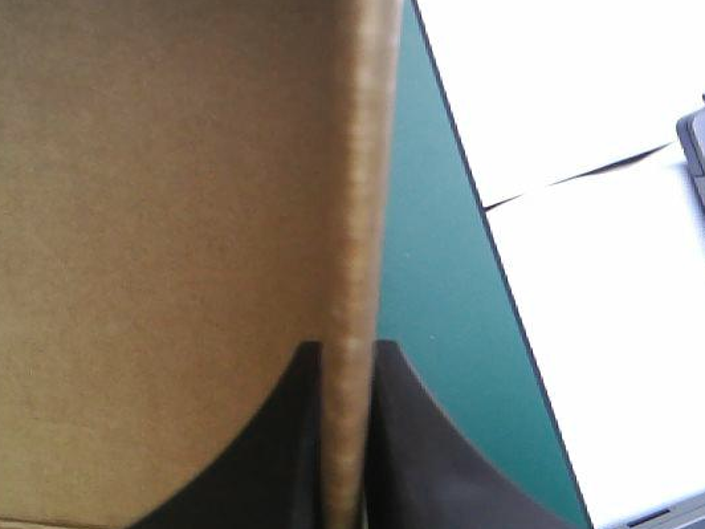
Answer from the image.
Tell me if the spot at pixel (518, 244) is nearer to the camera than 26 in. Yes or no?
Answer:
yes
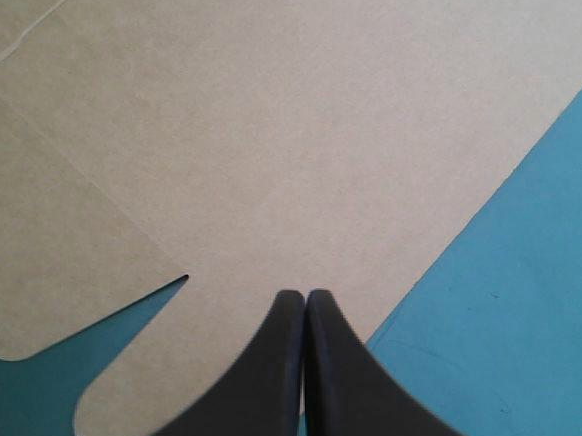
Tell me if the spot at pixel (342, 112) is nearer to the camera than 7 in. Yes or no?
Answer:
no
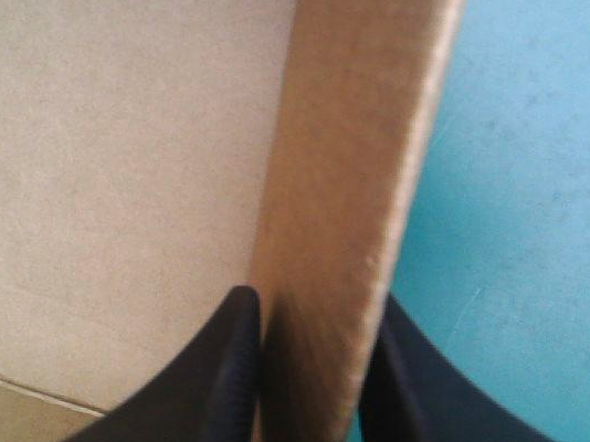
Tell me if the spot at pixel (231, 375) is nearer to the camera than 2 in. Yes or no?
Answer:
no
